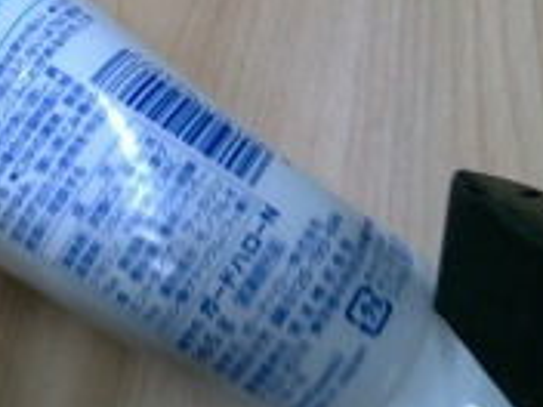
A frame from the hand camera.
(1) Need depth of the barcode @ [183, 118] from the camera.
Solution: 11.1 cm
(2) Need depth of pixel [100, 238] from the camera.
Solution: 10.6 cm
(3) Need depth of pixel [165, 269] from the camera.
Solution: 10.8 cm
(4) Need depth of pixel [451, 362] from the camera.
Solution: 10.3 cm
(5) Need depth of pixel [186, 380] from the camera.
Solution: 13.2 cm
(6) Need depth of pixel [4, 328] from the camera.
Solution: 12.1 cm
